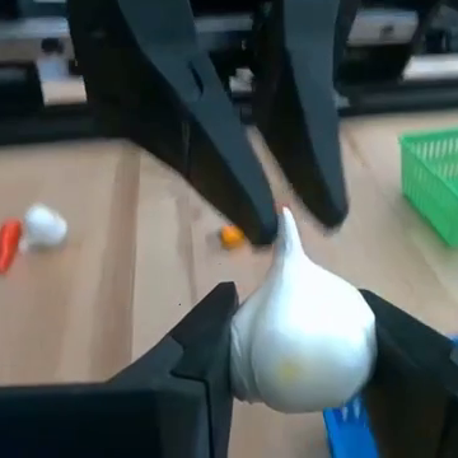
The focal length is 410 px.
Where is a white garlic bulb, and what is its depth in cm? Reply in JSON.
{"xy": [299, 337], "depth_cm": 7.8}
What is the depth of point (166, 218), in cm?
37.3
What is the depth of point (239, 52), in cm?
14.5
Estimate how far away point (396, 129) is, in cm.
50.5
